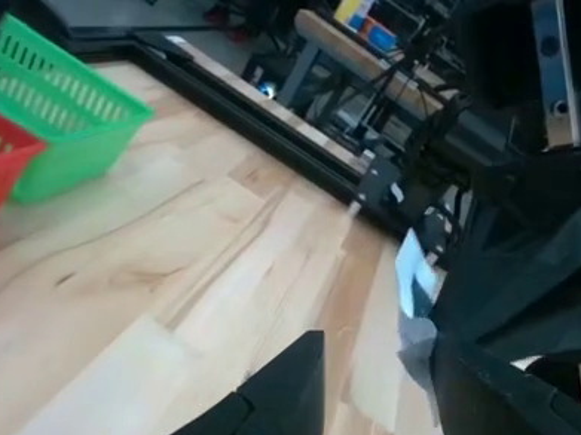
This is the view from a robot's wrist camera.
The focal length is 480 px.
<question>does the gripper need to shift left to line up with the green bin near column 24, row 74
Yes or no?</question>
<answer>yes</answer>
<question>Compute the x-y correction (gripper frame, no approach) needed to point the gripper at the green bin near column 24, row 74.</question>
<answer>left 0.24 meters, then up 0.07 meters</answer>
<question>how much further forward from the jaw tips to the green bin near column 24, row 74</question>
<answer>around 0.28 meters</answer>
